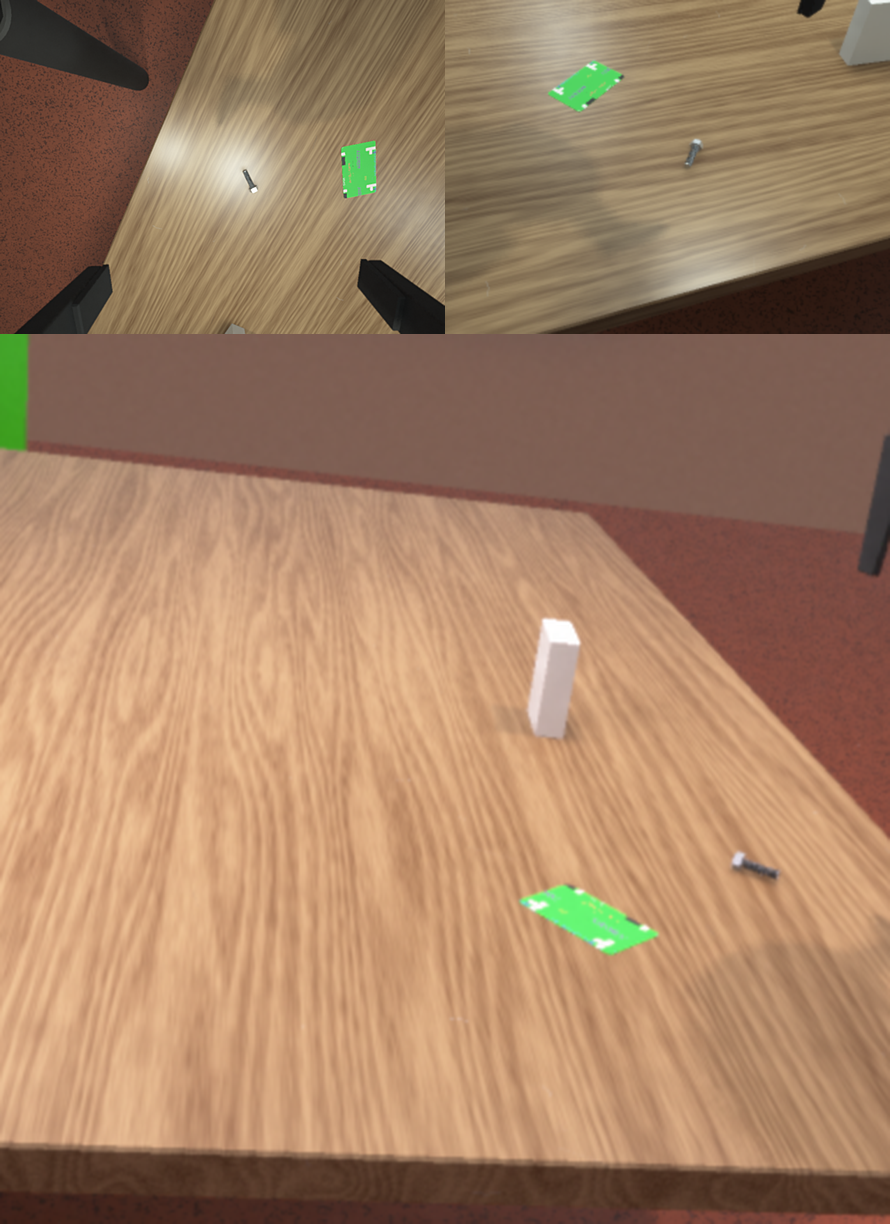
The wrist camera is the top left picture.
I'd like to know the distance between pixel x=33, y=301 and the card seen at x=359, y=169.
1.481 metres

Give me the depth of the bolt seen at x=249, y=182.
0.338 metres

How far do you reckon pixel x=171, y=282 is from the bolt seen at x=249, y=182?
0.222 metres

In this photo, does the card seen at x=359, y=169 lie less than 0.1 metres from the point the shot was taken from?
No

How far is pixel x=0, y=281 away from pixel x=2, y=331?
0.292 metres

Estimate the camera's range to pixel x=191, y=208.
0.353 metres

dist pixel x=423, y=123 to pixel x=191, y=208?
0.379 metres

